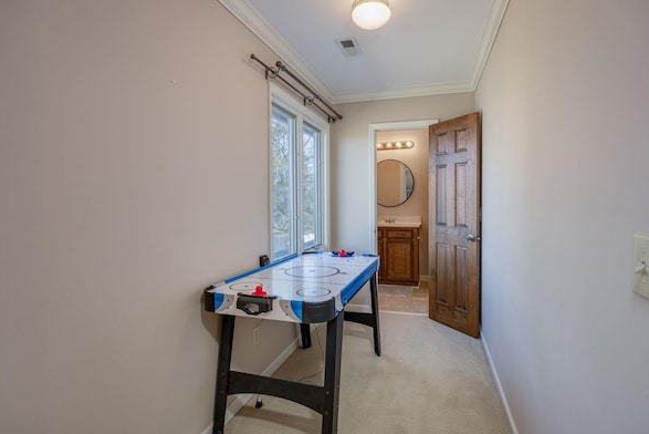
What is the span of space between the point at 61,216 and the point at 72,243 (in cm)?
10

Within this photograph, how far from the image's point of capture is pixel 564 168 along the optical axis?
1132mm

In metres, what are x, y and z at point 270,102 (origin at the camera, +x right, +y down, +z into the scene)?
(-0.40, -0.84, 2.45)

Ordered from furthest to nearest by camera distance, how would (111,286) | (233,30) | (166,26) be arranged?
(233,30) > (166,26) > (111,286)

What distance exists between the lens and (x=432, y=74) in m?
3.25

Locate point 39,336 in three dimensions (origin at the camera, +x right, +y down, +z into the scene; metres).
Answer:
(-0.88, 0.37, 1.05)

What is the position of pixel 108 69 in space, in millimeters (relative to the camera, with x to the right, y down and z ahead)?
(-809, -555, 1250)

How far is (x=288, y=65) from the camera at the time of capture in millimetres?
2742

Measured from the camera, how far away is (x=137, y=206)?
1.38 m

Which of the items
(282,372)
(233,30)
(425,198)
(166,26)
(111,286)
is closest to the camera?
(111,286)

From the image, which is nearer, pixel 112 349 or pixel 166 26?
pixel 112 349

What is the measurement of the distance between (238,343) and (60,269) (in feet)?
4.03

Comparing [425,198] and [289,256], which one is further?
[425,198]

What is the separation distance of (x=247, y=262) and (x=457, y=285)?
2.20m

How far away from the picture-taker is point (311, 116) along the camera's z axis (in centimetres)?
328

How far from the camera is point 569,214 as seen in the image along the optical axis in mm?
1091

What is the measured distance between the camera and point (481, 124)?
121 inches

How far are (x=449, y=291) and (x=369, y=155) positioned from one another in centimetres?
169

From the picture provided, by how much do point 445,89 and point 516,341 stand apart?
2669mm

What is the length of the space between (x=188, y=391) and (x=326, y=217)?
2384 mm

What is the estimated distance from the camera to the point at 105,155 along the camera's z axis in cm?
124

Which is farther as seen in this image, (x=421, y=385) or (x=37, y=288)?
(x=421, y=385)

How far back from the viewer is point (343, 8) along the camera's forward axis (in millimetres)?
2110
